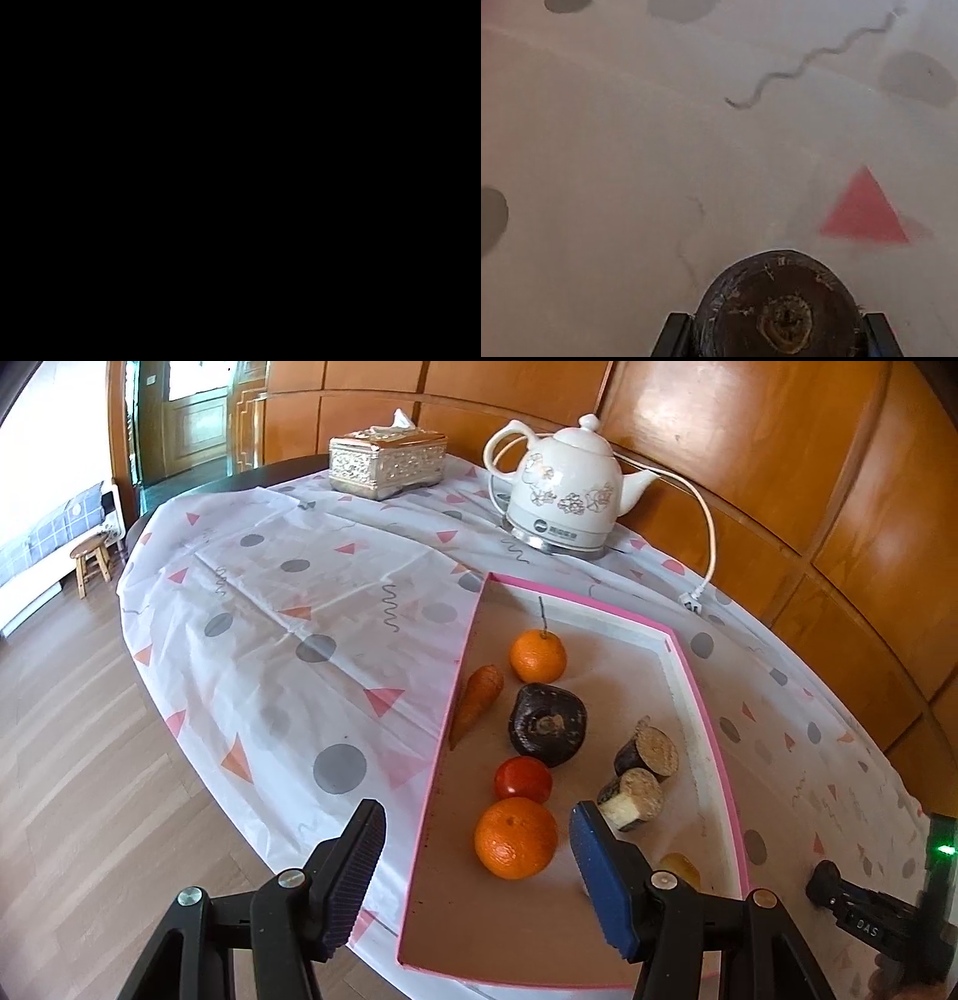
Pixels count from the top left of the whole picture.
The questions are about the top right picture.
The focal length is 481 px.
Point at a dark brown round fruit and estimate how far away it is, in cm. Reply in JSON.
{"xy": [776, 348], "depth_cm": 10.2}
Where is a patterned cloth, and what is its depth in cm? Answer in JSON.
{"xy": [942, 91], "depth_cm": 16.5}
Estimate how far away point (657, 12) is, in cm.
18.8
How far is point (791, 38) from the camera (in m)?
0.18
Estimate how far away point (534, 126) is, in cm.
16.2
